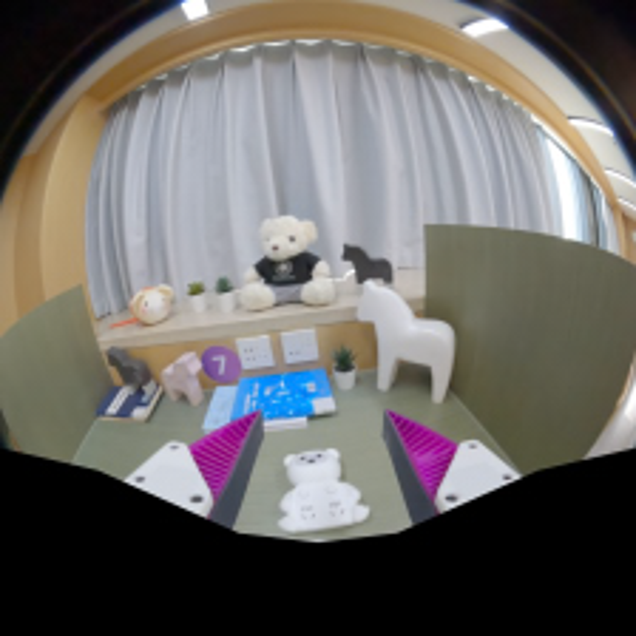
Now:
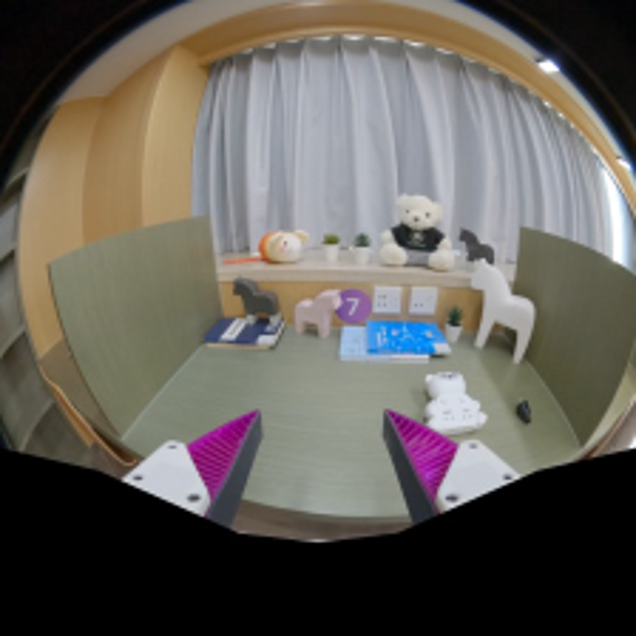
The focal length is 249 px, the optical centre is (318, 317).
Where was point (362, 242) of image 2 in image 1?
[223, 288]
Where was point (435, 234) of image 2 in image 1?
[307, 259]
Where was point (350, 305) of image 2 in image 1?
[218, 363]
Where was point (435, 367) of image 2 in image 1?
[315, 432]
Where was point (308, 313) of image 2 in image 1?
[172, 380]
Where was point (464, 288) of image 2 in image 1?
[349, 322]
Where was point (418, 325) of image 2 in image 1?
[301, 375]
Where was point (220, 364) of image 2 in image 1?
[107, 440]
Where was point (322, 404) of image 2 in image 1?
hidden
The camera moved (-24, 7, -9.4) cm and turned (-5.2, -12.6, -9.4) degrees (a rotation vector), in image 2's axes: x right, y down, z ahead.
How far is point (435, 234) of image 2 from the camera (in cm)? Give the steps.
In image 1: (307, 259)
Lens distortion: too large to triangulate
Estimated depth ≈ 71.7 cm
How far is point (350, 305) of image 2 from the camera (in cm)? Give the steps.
In image 1: (218, 363)
Lens distortion: too large to triangulate
Estimated depth ≈ 77.4 cm
